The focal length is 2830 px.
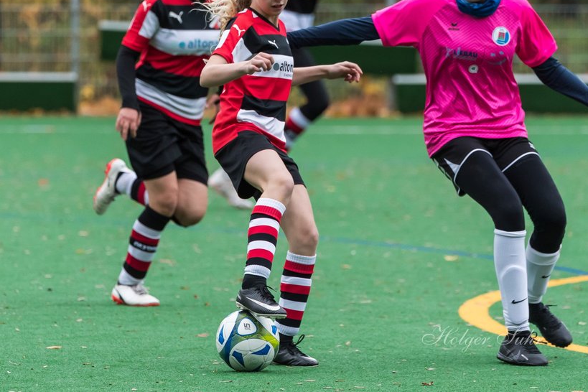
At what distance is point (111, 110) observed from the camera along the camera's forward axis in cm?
3918

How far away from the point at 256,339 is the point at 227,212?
408 inches

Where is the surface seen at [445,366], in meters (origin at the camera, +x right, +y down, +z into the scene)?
(0.62, 0.70, 11.57)

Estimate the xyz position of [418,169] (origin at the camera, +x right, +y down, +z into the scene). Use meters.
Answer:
(1.20, -0.26, 27.52)

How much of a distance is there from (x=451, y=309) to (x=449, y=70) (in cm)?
241

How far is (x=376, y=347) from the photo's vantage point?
1238cm

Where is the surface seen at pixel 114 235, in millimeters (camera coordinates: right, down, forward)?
(-1234, 269, 19470)

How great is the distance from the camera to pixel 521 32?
39.8 ft

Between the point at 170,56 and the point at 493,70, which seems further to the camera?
the point at 170,56

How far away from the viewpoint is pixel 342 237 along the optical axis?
19.3m

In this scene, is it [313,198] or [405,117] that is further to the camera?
[405,117]

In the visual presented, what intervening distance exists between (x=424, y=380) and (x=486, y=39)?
1.71 meters

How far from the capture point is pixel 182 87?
49.1ft

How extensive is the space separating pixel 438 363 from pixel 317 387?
1.05 meters

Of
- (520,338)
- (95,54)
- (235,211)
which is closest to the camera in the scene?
(520,338)

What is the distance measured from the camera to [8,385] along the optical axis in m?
10.7

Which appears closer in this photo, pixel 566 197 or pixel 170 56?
pixel 170 56

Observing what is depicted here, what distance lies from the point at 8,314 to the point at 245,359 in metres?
2.85

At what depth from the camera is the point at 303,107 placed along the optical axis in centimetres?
2311

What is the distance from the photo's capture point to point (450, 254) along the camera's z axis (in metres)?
17.8

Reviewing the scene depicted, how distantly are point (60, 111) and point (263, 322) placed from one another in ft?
90.5

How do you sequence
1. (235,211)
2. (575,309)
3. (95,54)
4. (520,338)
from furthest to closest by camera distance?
(95,54)
(235,211)
(575,309)
(520,338)

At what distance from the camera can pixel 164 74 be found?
14926mm
